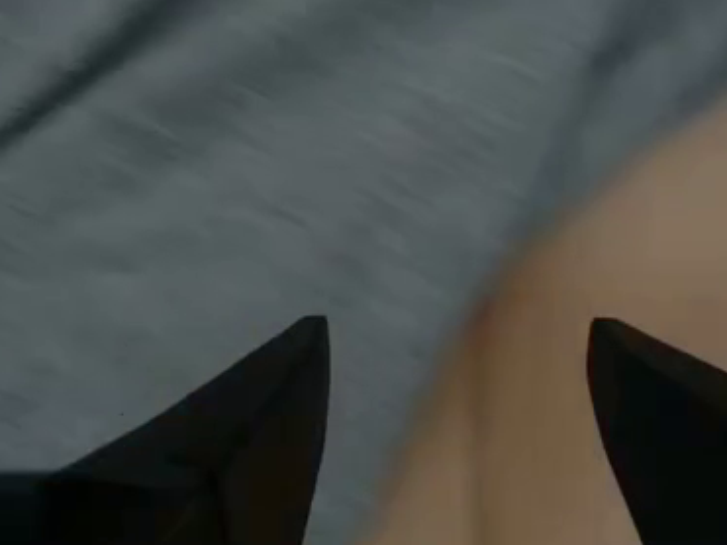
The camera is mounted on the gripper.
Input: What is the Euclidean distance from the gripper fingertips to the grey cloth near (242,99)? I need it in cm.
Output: 10.9
